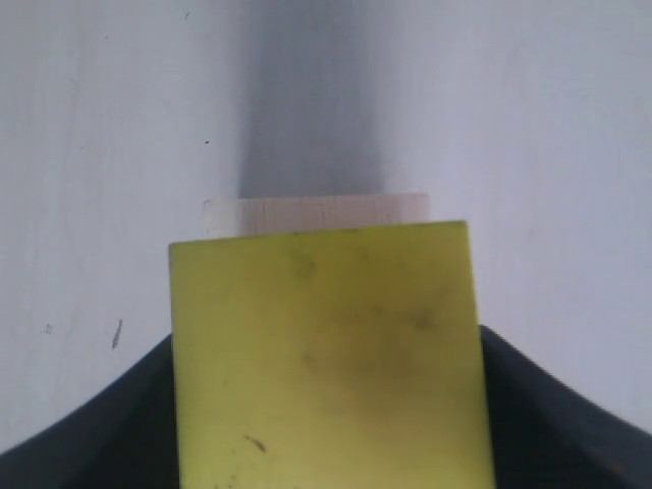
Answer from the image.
Aiming the tool tip at the yellow cube without moving forward requires 0.1 cm left and 1.6 cm up.
